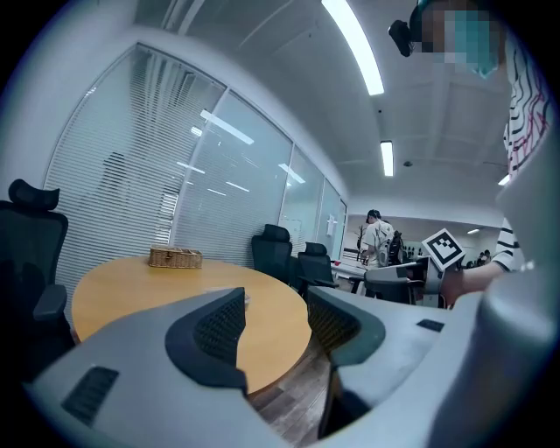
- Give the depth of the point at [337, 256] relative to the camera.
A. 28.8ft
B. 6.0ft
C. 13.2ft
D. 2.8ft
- C
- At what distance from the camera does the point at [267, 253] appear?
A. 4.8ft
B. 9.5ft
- A
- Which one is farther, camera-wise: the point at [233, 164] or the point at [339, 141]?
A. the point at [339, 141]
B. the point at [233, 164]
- A
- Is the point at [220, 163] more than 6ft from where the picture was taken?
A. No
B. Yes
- A
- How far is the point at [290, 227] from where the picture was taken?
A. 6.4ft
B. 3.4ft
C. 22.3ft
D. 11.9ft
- A
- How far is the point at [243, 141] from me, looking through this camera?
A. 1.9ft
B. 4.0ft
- B
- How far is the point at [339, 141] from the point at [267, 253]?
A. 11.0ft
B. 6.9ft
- A
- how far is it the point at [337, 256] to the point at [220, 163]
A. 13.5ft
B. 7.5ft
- A
